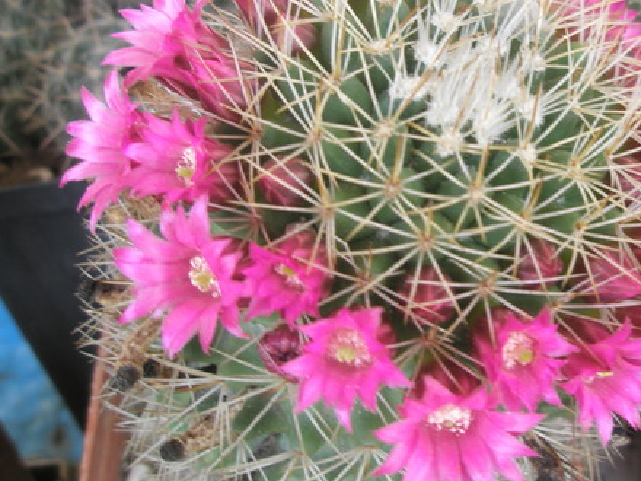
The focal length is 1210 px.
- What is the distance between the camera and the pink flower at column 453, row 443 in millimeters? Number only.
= 139
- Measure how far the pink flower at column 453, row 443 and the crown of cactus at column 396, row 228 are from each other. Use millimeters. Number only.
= 26
